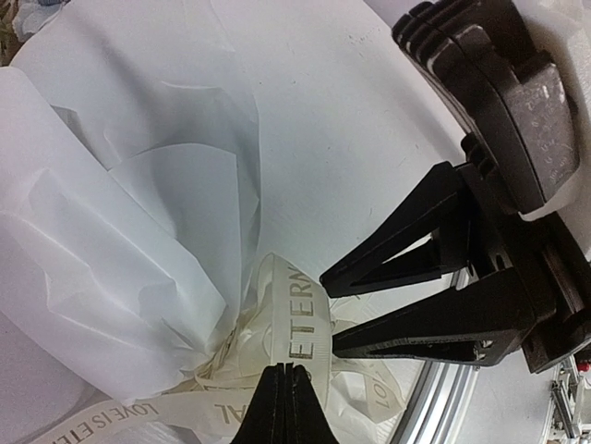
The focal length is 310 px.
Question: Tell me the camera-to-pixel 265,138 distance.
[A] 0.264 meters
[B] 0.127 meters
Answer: [A] 0.264 meters

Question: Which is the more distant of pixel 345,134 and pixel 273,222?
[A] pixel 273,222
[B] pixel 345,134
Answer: [B] pixel 345,134

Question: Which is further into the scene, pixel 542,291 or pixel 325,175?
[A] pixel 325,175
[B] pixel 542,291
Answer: [A] pixel 325,175

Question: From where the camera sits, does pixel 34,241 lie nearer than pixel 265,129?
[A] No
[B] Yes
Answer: [B] Yes

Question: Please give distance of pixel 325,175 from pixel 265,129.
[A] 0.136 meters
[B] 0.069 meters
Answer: [B] 0.069 meters

